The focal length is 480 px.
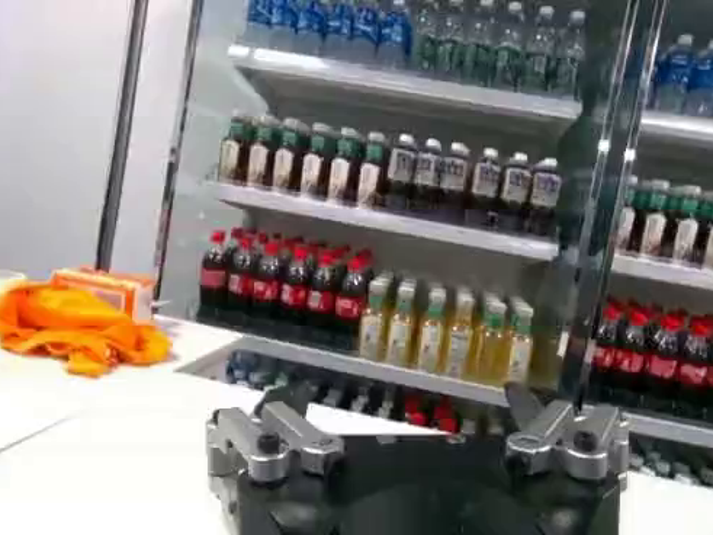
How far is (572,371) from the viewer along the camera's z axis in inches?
39.28

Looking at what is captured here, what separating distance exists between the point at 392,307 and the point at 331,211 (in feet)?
0.92

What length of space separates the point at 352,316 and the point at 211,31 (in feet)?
2.90

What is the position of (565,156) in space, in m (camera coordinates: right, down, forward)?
(0.536, -0.284, 1.199)

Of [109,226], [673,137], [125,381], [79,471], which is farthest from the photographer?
[109,226]

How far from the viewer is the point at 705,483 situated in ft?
3.68

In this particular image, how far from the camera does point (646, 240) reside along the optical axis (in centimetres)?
110.0

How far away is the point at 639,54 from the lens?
980 millimetres

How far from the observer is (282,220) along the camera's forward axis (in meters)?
1.52

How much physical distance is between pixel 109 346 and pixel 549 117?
1079mm

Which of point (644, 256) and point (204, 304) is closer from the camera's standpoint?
point (644, 256)

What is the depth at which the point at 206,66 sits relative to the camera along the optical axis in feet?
4.50

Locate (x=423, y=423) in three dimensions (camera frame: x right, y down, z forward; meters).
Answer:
(0.163, 0.379, 1.150)

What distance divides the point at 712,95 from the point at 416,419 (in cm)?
105.9

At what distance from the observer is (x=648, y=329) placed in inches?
43.14

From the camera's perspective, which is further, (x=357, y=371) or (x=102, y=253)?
(x=102, y=253)

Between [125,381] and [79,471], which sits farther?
[125,381]

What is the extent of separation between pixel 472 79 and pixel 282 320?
0.78m

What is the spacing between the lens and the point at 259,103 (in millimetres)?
1526

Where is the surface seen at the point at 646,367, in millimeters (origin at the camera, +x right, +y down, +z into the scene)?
(685, 234, 1084)

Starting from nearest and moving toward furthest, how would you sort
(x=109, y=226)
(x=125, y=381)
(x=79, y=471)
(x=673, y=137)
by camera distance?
(x=79, y=471), (x=125, y=381), (x=673, y=137), (x=109, y=226)

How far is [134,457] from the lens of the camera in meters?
0.46

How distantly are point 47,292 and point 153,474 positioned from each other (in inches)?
17.48
